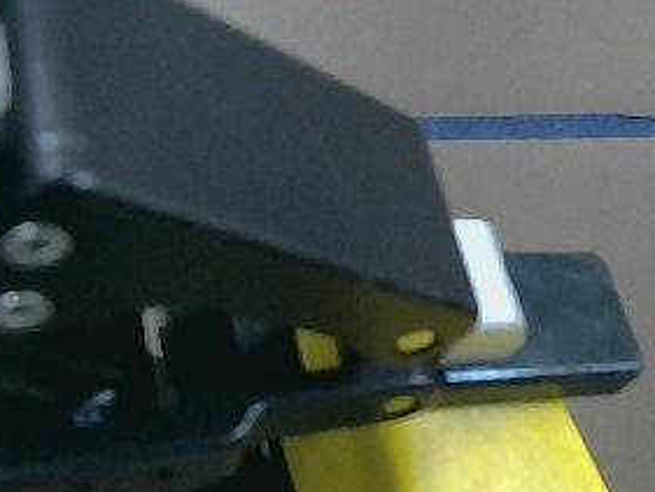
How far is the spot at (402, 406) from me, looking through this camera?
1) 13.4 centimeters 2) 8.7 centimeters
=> 1
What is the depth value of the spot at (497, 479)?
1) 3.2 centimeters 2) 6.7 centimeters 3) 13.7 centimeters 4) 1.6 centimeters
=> 3
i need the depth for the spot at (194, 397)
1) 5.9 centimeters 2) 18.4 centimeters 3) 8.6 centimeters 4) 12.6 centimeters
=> 4
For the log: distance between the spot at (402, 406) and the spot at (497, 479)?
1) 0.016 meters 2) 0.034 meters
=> 1
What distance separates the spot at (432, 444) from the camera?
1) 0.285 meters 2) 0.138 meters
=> 2
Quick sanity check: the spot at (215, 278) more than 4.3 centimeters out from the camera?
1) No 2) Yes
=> 2
